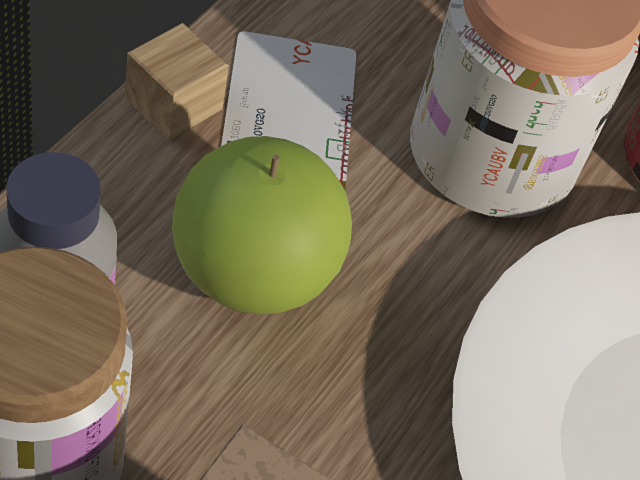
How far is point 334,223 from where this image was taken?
509mm

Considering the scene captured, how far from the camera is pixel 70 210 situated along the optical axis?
0.447m

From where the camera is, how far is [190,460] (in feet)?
1.649

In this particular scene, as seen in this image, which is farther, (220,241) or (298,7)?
(298,7)

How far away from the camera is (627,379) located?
54.7cm

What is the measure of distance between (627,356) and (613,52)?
4.83 inches

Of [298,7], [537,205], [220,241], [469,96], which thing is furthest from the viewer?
[298,7]

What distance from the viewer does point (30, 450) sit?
420 millimetres

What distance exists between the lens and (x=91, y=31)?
1.694 metres

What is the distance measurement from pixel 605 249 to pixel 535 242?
0.105 feet

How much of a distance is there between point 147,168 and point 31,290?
0.161 meters

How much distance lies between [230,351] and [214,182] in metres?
0.069

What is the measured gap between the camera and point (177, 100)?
567 mm

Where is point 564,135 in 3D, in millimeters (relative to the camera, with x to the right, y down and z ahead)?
(95, -41, 542)

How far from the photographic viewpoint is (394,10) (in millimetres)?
652

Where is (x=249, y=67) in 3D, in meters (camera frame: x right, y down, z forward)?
(-0.031, -0.076, 0.616)

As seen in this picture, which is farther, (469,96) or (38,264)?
(469,96)
